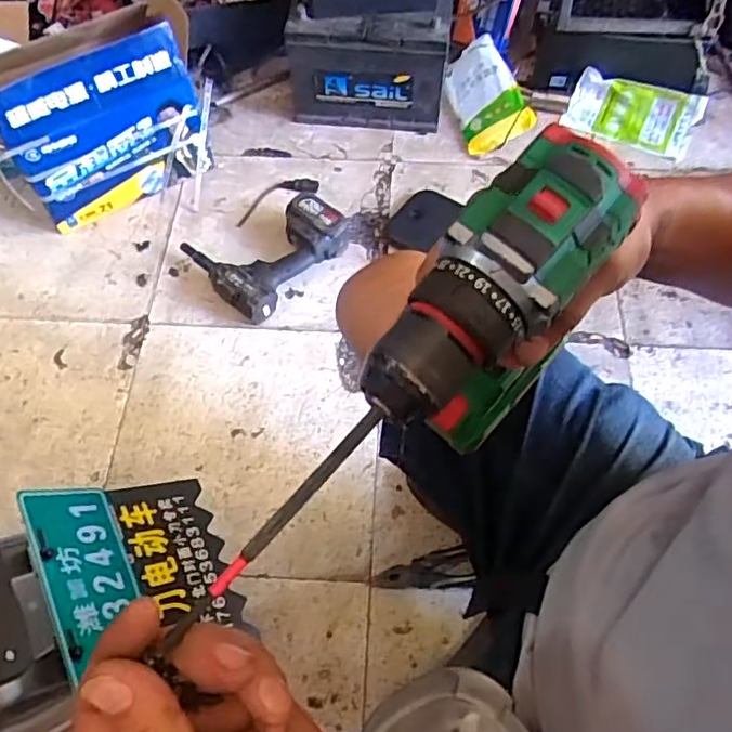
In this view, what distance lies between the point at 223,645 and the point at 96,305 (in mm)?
977

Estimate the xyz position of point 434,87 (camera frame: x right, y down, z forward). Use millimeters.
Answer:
(132, -534, 1228)

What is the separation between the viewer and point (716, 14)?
1.204 metres

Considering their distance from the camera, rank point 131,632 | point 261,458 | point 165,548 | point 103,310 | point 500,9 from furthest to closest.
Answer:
point 500,9
point 103,310
point 261,458
point 165,548
point 131,632

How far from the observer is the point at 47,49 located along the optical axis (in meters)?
1.070

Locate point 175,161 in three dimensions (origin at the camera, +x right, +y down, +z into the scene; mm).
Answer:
(-355, -382, 1199)

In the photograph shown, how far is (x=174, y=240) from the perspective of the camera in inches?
46.05

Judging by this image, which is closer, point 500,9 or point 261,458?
point 261,458

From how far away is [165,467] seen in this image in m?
0.973

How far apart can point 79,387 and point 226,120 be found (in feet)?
2.073

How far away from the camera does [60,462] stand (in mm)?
977

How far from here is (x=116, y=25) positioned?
3.599ft

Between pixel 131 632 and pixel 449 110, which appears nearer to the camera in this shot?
pixel 131 632

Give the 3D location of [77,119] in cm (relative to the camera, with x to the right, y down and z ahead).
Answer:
(-46.7, -39.8, 103.7)

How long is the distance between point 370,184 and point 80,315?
58.4cm

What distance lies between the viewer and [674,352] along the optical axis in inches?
41.44

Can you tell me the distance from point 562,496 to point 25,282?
101.3cm

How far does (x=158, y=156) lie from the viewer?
1.168 m

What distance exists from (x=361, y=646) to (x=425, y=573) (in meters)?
0.127

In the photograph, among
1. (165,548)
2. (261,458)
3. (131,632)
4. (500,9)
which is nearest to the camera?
(131,632)

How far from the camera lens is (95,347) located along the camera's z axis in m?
1.072

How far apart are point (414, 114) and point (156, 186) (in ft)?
1.727

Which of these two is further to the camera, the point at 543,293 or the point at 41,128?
the point at 41,128
